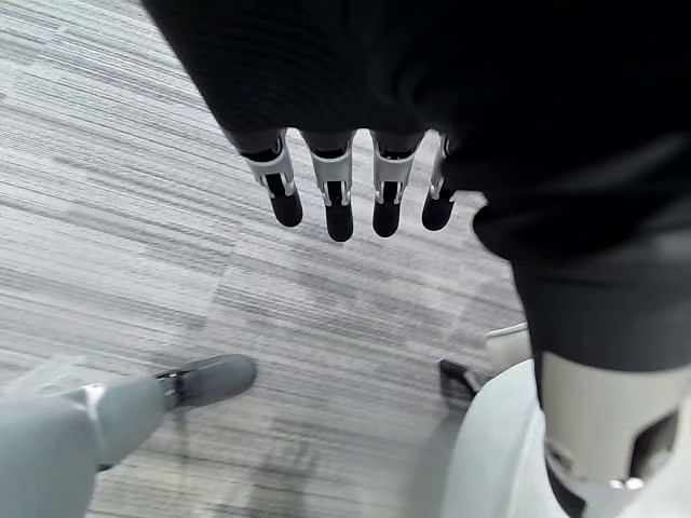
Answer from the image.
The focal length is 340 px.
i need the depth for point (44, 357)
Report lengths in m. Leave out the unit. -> 0.490
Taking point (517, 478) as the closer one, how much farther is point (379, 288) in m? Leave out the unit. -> 0.342
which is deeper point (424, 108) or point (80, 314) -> point (80, 314)
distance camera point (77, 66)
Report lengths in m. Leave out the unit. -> 0.618
